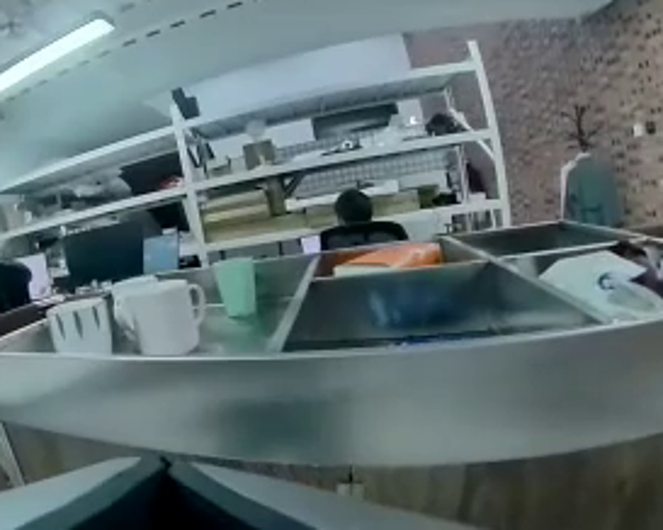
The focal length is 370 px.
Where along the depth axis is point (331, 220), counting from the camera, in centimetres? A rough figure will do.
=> 231 centimetres.
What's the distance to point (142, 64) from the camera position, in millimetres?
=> 2617 millimetres.
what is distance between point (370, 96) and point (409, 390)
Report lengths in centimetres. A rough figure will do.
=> 263 centimetres.
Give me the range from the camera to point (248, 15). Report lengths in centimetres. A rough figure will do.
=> 264 centimetres.
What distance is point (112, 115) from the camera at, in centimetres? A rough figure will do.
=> 301 centimetres.
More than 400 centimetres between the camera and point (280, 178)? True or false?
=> False.
